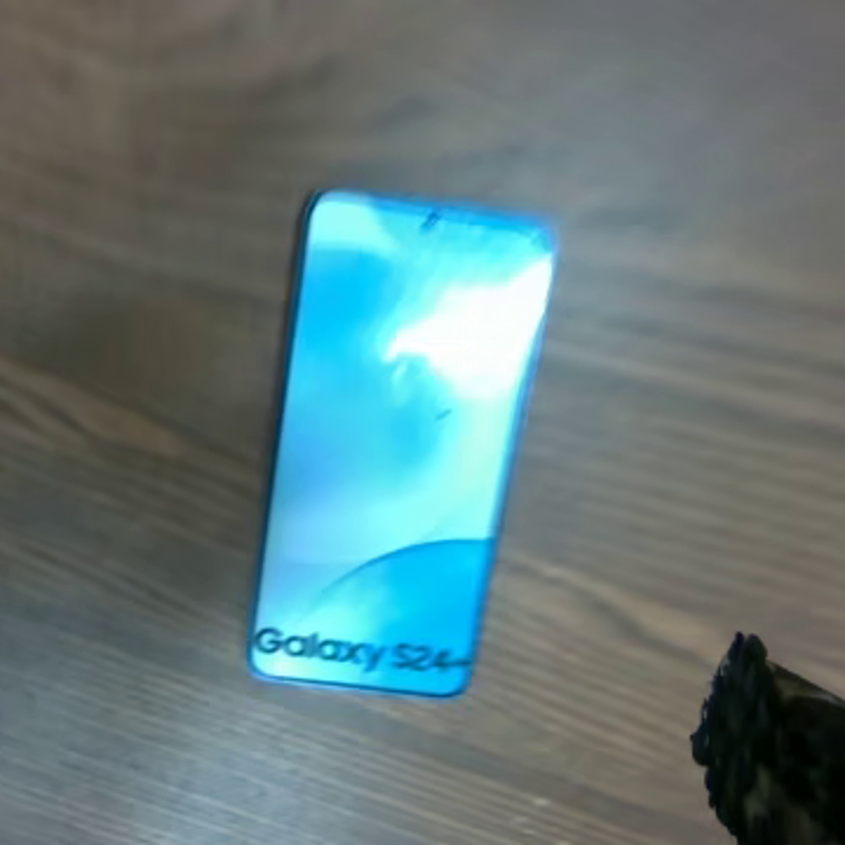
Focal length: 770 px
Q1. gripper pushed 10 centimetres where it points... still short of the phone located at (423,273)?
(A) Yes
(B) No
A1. (A)

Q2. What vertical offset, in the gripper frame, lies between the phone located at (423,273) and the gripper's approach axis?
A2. Up: 1.2 centimetres.

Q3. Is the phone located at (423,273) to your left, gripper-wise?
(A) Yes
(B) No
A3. (B)

